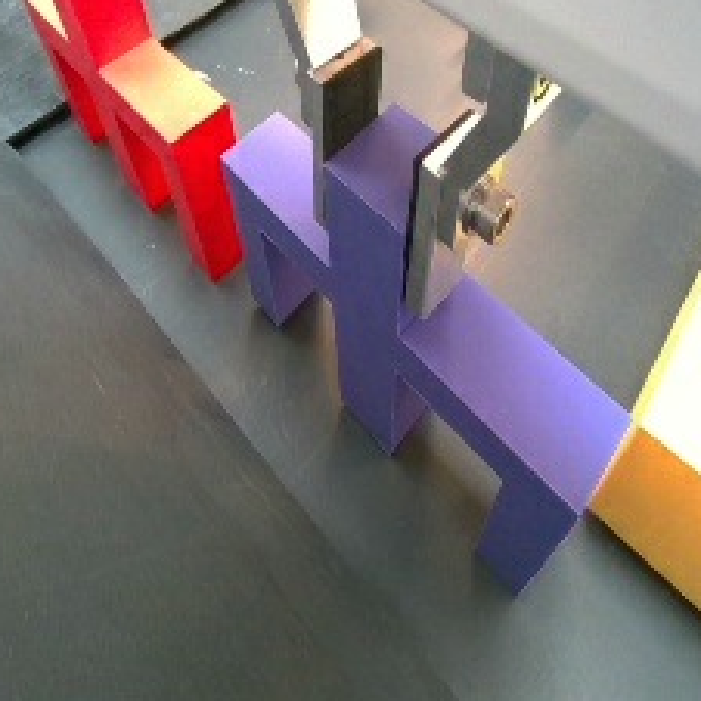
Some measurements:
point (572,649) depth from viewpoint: 0.172 metres.
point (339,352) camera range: 0.208 metres.
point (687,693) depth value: 0.165 metres.
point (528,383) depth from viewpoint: 0.152 metres.
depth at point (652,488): 0.158 metres.
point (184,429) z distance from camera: 0.182 metres.
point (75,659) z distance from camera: 0.100 metres.
